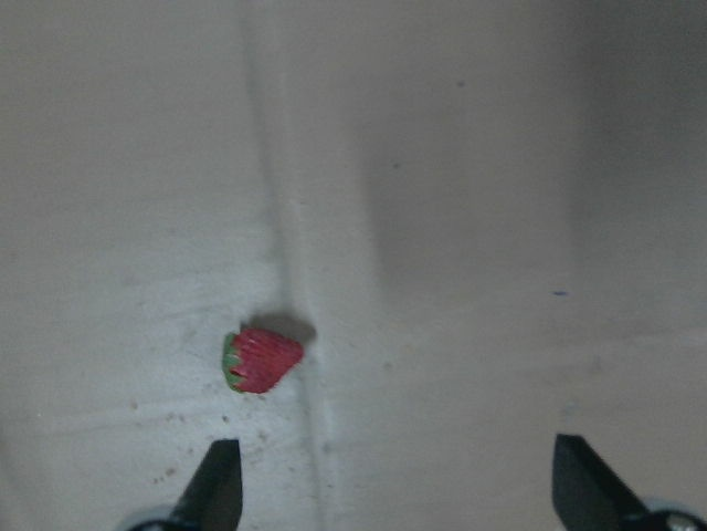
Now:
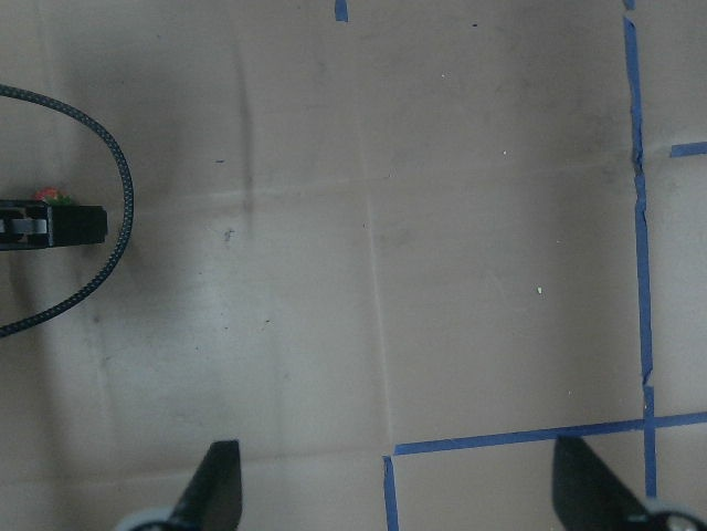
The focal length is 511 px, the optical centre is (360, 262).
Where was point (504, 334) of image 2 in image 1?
out of view
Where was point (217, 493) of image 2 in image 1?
on the gripper
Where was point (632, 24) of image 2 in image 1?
out of view
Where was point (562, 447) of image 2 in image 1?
on the gripper
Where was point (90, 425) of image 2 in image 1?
out of view
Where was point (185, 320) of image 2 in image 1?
out of view
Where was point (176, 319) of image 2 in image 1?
out of view
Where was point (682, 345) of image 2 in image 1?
out of view
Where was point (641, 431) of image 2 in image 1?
out of view
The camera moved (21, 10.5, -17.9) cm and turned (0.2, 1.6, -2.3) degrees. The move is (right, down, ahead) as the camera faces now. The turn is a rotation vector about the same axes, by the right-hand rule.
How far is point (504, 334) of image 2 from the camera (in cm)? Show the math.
In image 1: out of view, so can't triangulate
Depth by eye: about 45.1 cm
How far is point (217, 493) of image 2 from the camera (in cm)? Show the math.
In image 1: it moves with the camera, so can't triangulate
Depth by eye: about 12.2 cm
